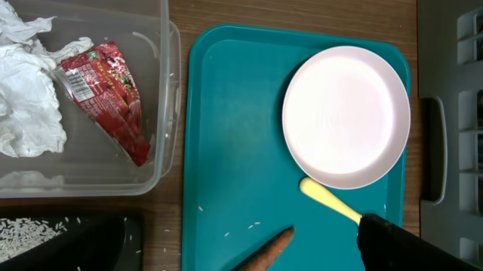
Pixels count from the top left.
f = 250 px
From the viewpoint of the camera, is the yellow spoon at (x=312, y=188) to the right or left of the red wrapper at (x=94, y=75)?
Right
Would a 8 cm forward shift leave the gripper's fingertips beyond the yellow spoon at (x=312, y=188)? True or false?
False
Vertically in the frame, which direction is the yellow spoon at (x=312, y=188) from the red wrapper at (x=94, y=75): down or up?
Down
